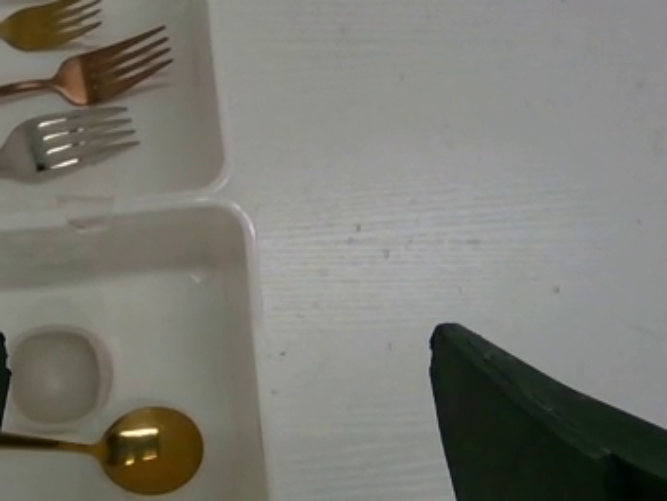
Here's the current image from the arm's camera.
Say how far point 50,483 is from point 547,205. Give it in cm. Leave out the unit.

27.6

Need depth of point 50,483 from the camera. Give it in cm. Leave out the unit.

33.4

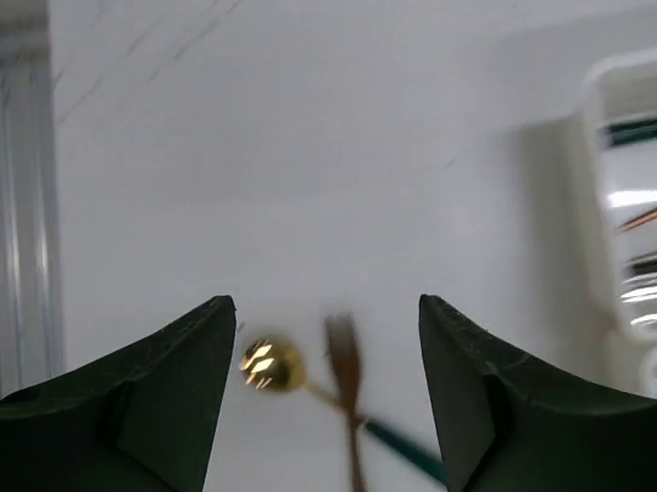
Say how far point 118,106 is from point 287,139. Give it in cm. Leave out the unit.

15.1

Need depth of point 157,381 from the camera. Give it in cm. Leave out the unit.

9.1

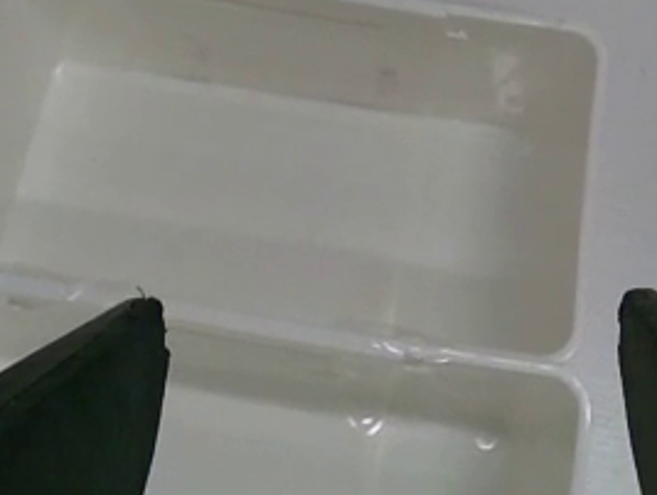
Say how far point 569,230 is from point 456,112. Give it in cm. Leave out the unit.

10.7

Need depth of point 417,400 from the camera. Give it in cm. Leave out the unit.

40.7

